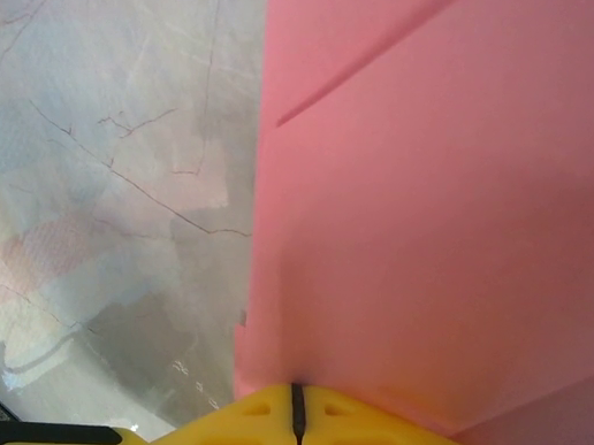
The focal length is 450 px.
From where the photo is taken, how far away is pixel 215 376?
112 mm

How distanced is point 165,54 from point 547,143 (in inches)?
2.31

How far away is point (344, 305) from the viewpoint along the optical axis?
7.3 cm

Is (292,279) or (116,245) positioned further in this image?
(116,245)

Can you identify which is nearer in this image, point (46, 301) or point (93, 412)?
point (46, 301)

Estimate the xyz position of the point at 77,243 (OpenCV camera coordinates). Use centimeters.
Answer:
(-6.3, 0.6, 12.8)

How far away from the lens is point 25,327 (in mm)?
202

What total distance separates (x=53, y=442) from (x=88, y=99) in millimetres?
82

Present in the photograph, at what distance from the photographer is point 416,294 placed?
0.211ft

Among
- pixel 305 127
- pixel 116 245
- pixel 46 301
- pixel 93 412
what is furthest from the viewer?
pixel 93 412

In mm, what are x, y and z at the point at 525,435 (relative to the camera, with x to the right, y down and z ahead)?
(33, 30, 63)

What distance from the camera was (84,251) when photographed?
128 mm

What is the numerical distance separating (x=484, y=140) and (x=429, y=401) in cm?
4.3

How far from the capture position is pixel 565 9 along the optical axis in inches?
1.64

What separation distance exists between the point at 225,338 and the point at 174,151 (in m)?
0.044

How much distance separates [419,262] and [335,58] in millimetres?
29

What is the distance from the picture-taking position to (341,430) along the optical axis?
7.0 centimetres

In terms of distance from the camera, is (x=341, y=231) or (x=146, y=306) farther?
(x=146, y=306)

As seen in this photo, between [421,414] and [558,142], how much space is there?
4.8 cm

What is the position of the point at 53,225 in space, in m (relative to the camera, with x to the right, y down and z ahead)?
(-0.072, 0.001, 0.133)

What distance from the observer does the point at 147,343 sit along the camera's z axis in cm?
12.8

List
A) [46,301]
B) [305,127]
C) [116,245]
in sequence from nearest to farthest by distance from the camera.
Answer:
[305,127]
[116,245]
[46,301]

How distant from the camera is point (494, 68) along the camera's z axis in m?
0.047
